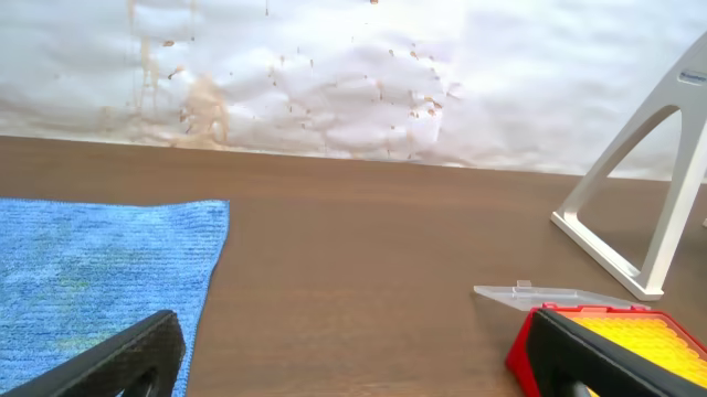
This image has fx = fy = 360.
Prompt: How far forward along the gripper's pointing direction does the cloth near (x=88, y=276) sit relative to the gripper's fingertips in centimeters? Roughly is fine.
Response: 16

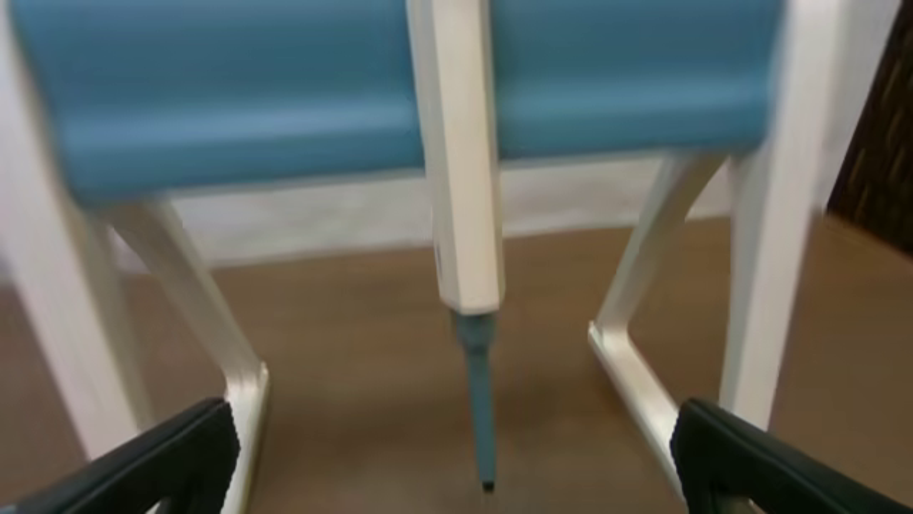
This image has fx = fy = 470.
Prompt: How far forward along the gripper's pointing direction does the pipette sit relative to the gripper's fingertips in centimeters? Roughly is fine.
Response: 9

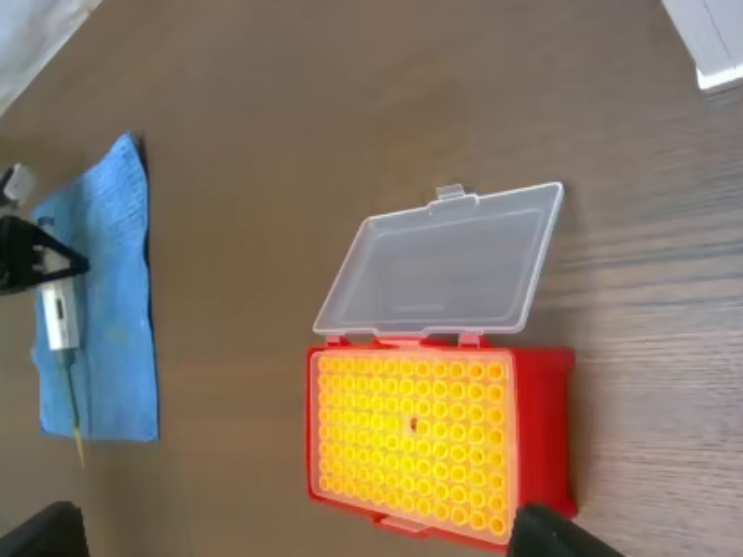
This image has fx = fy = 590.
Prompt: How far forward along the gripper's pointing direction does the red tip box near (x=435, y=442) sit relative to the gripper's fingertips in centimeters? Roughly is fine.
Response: 14

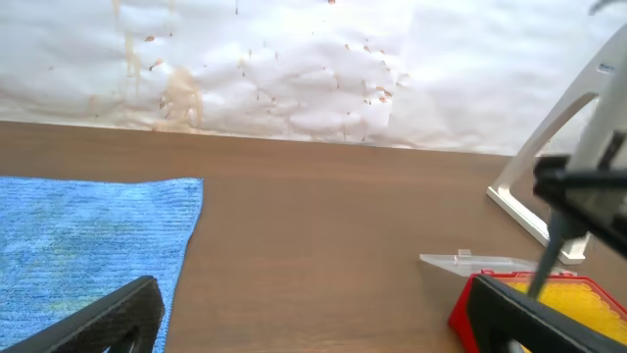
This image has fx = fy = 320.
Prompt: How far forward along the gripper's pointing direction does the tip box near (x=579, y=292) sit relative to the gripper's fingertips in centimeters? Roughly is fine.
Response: 14

